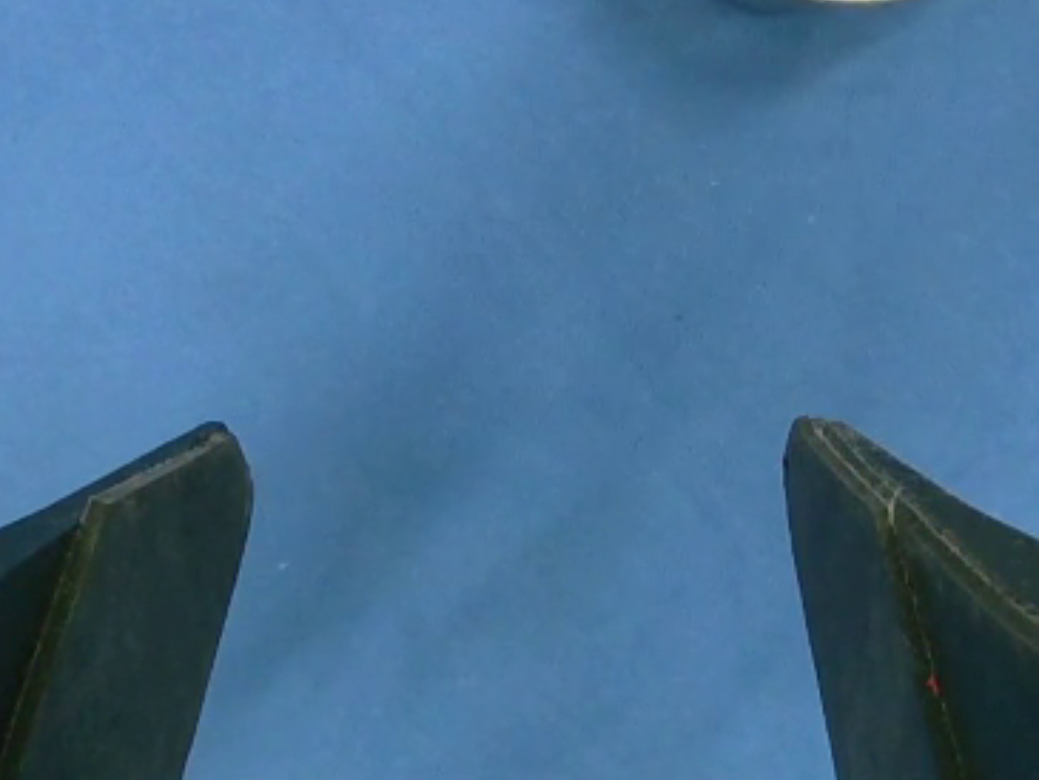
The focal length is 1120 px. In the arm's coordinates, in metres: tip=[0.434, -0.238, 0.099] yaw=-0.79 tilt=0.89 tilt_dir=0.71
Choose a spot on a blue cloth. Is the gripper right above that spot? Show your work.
Blue cloth: at (175, 29)
Going straight down, the gripper lands at: (496, 408)
Error right in the image ~ -0.062 m
Error up in the image ~ 0.073 m
Image right, in the arm's axes = (cos(yaw), sin(yaw)) = (cos(-0.79), sin(-0.79)) = (0.704, -0.710)
Image up, in the arm's axes = (-sin(yaw), cos(yaw)) = (0.710, 0.704)
Move = error right * image right + error up * image up = -0.062 * (0.704, -0.710) + 0.073 * (0.710, 0.704) = (0.008, 0.095) m
Target = tip + move = (0.434, -0.238) + (0.008, 0.095) = (0.442, -0.143) m
Length of the move = sqrt(0.008**2 + 0.095**2) = 0.095 m
Lined up (within 0.02 m)? 0.095 >= 0.02, so no
